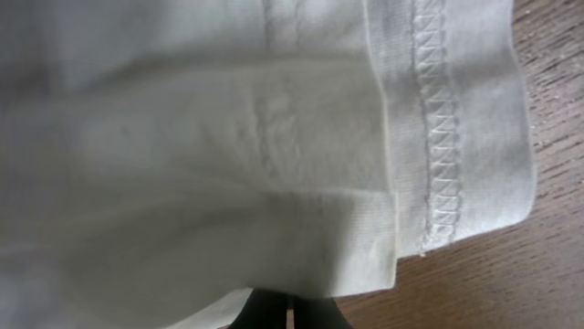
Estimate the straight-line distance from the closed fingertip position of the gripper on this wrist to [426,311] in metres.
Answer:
0.05

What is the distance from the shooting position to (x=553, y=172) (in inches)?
2.99

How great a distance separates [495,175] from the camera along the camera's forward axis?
77 mm

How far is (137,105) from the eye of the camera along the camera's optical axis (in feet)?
0.25

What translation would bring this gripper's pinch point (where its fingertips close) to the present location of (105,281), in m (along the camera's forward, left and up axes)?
(0.005, 0.062, -0.005)

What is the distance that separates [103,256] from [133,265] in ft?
0.03

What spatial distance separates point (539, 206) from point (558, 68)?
0.123ft

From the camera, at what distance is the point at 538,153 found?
0.07 metres

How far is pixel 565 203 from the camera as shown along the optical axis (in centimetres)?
8.0

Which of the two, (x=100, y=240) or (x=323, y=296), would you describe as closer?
(x=323, y=296)

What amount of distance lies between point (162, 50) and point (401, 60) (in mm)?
58

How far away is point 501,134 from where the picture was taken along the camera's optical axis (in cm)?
7.4

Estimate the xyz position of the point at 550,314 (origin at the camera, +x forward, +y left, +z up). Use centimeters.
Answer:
(10.1, -9.0, -5.2)

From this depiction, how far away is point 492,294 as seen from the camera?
98 mm

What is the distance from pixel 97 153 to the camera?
0.08m

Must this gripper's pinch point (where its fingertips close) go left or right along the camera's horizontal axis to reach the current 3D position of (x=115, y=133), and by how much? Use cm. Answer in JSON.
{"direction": "left", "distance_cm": 4.7}

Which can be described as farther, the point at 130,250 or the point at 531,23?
the point at 130,250

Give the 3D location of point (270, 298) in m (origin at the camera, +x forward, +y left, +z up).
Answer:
(0.066, 0.004, -0.030)

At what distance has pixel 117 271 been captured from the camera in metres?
0.10

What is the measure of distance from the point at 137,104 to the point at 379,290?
9.3 centimetres

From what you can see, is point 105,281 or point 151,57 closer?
point 151,57

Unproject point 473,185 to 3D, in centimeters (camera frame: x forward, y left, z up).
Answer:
(7.7, -4.8, -0.6)
